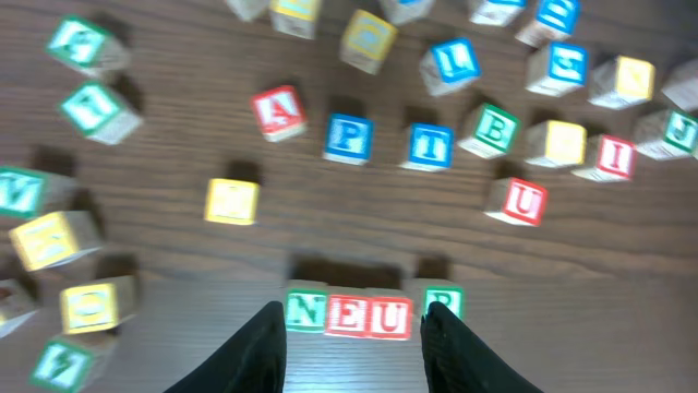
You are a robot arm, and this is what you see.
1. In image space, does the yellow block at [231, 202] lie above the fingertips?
Yes.
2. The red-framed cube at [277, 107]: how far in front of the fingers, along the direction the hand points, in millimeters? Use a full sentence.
To be level with the red-framed cube at [277, 107], the gripper must still advance 183 millimeters.
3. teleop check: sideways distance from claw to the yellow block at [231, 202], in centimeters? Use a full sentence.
The left/right gap between the gripper fingers and the yellow block at [231, 202] measures 8.3 centimeters left.
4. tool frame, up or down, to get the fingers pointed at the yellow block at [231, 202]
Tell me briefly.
It's down.
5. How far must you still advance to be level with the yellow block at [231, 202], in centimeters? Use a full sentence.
The forward offset of the yellow block at [231, 202] from the gripper's fingertips along the approach axis is 14.8 centimeters.
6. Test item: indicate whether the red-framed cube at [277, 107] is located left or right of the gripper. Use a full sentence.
The lateral correction needed for the red-framed cube at [277, 107] is to the left.
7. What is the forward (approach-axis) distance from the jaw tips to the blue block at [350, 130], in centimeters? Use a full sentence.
Along the gripper's pointing direction, the blue block at [350, 130] lies ahead of the fingertips by 18.1 centimeters.
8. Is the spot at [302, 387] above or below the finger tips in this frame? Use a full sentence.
The spot at [302, 387] appears below the finger tips in the frame.
